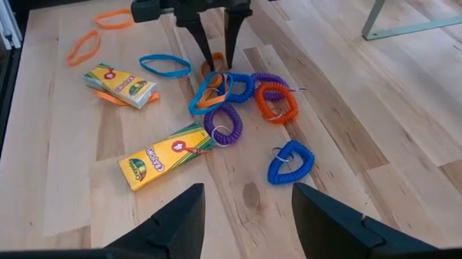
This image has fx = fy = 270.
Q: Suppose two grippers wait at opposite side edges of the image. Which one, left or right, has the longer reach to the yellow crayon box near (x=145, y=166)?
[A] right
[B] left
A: A
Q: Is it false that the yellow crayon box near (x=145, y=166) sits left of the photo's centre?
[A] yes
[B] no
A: B
